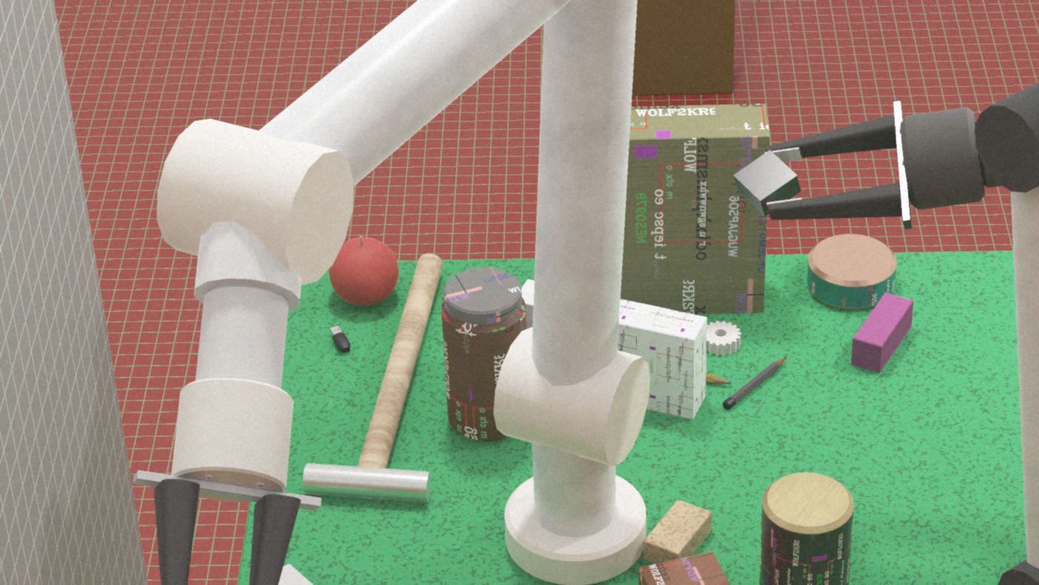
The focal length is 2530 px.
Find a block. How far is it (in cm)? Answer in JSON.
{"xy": [882, 332], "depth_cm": 234.5}
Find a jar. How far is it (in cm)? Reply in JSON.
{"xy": [478, 344], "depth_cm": 221.5}
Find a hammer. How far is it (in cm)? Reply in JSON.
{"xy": [387, 411], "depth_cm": 228.6}
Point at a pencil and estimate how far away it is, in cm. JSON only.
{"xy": [752, 384], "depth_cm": 232.9}
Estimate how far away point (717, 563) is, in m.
2.106
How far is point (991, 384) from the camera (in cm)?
233.0
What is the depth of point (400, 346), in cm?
236.3
